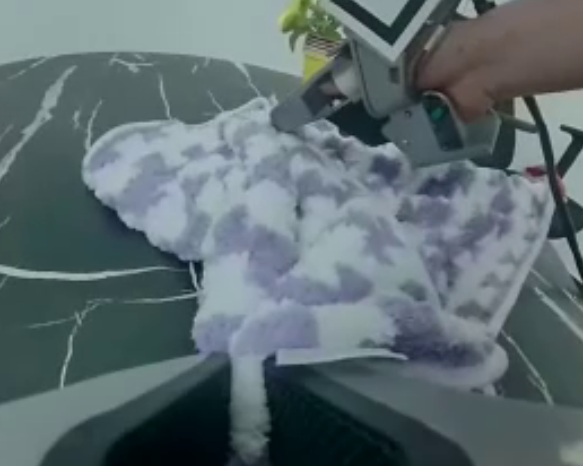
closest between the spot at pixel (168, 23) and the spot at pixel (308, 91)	the spot at pixel (308, 91)
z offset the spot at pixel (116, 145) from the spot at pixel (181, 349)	60 mm
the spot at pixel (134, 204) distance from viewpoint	206 mm
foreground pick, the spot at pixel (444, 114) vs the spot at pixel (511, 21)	the spot at pixel (511, 21)
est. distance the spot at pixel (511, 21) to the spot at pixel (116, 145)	281 mm
